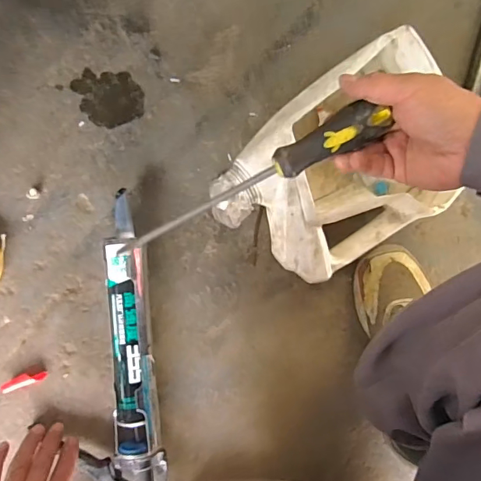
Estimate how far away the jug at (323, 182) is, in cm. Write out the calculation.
Edges: (216, 221), (440, 70)
True size ≈ 34.7 cm
Apparent size = √((440 − 216)² + (221 − 70)²) = 270 px
Focal length ≈ 440 px
Distance from the camera = focal length × true size ÷ apparent size = 440 × 34.7 ÷ 270 = 56.5 cm
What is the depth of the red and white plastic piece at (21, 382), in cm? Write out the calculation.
Edges: (0, 389), (47, 372)
True size ≈ 6.2 cm
Apparent size = √((47 − 0)² + (389 − 372)²) = 50 px
Distance from the camera = focal length × true size ÷ apparent size = 440 × 6.2 ÷ 50 = 54.6 cm
